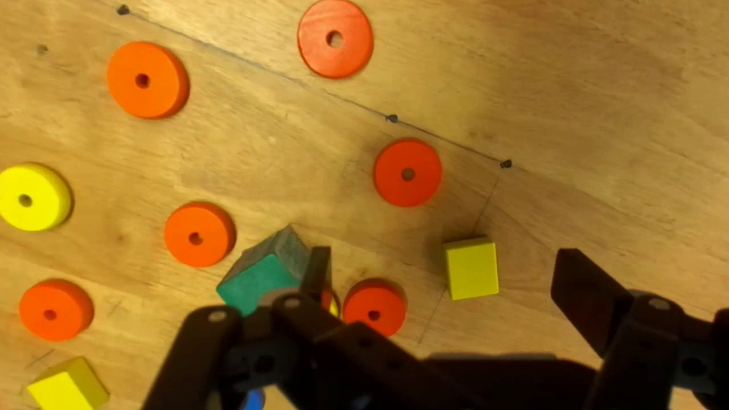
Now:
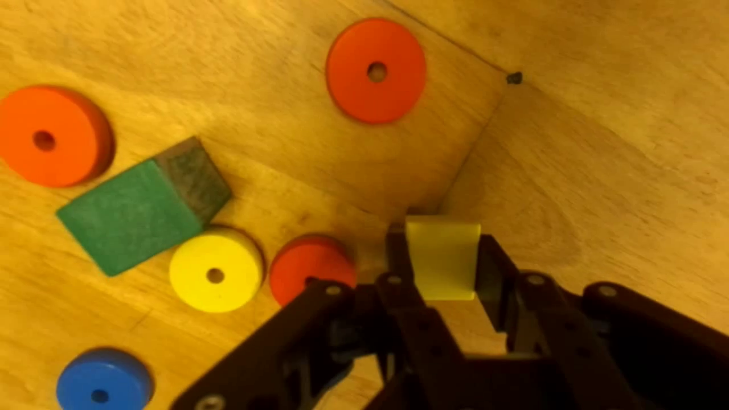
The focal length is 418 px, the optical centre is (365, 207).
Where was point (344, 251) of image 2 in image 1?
[395, 291]
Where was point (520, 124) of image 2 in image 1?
[514, 195]
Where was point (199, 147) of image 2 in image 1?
[291, 231]
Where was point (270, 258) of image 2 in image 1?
[341, 302]
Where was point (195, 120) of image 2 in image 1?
[287, 213]
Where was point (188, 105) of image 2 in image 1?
[282, 204]
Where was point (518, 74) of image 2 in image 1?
[508, 161]
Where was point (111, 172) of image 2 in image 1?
[235, 253]
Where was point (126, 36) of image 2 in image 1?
[241, 166]
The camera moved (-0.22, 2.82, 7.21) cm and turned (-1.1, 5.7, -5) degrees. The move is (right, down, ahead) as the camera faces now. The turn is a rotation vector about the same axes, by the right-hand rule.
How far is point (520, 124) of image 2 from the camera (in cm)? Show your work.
Match in image 1: (514, 195)
Lens distortion: small
Without the rotation = (514, 195) rotated by (1.1, -5.7, 5) degrees = (469, 198)
Shift in y = 198 - 124 = 74 px
Pixels from centre = 198 - 207 = -9 px
Depth = (focal length × move down - pixels from centre × move ahead) / shift = (418 × 2.82 - (-9) × 7.21) / 74 = (1178.76 - (-64.89)) / 74 = 1243.65 / 74 = 16.8 cm
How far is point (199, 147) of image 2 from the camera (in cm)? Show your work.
Match in image 1: (291, 231)
Lens distortion: small
Without the rotation = (291, 231) rotated by (1.1, -5.7, 5) degrees = (246, 215)
Shift in y = 215 - 147 = 68 px
Pixels from centre = 215 - 207 = 8 px
Depth = (focal length × move down - pixels from centre × move ahead) / shift = (418 × 2.82 - 8 × 7.21) / 68 = (1178.76 - 57.68) / 68 = 1121.08 / 68 = 16.5 cm
